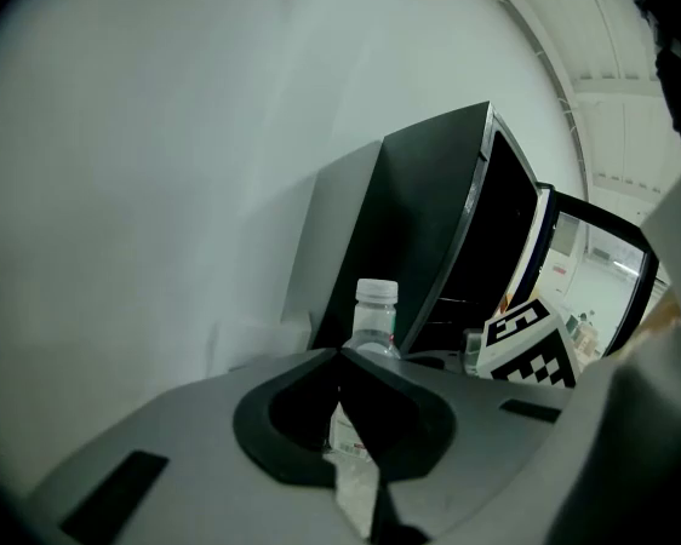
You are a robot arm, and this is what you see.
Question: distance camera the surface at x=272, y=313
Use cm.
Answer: 53.6

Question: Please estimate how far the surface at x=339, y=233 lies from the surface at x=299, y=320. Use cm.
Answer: 32.5

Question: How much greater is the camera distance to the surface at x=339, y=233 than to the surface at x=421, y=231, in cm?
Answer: 25.3

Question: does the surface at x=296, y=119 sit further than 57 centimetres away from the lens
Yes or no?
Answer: no

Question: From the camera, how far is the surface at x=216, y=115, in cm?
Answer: 27.5

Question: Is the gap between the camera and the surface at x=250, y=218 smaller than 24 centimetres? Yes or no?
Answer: no

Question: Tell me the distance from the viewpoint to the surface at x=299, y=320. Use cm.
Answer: 61.4

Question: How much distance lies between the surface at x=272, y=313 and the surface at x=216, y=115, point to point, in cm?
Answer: 54.6

